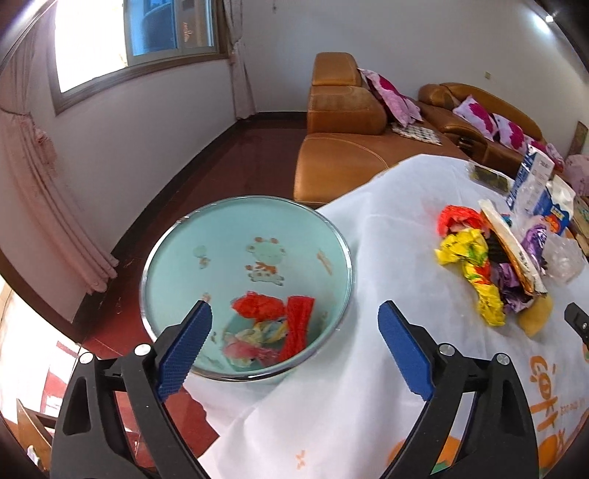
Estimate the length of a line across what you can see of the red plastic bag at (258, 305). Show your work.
Actual span ~ 4.5 cm
Endpoints: (255, 320), (262, 294)
Span in the image = sqrt((262 - 255)**2 + (320 - 294)**2) = 27 px
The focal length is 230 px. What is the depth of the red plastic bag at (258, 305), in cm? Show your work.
Depth = focal length * actual span / span in the image = 230 * 4.5 / 27 = 38.3 cm
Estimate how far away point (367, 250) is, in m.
0.21
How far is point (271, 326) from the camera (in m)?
0.35
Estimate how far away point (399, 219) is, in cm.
23.5
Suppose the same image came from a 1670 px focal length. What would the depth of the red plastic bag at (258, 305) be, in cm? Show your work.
Depth = focal length * actual span / span in the image = 1670 * 4.5 / 27 = 278.3 cm
